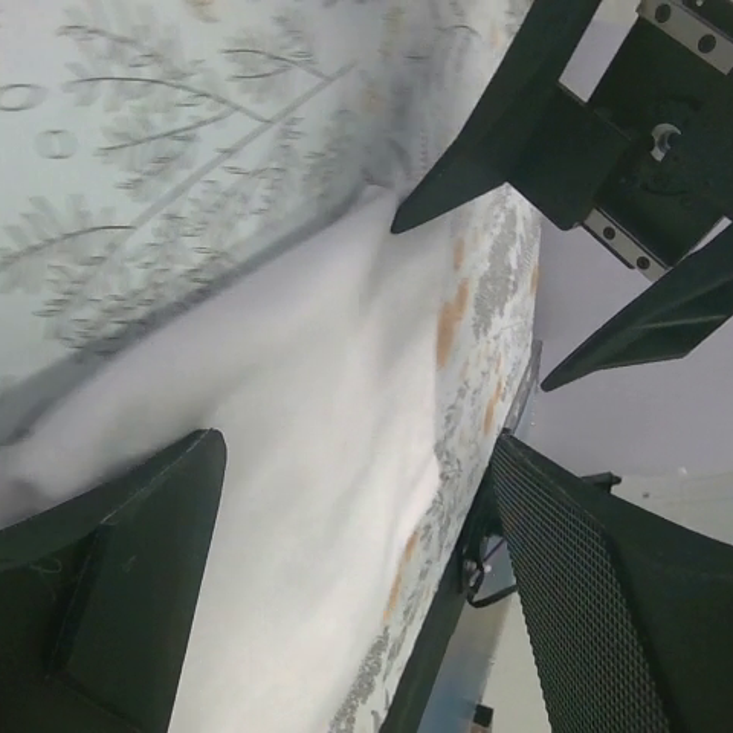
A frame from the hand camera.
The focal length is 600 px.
Measured from the fingertips, the white cloth at x=307, y=362 is 74 mm away.
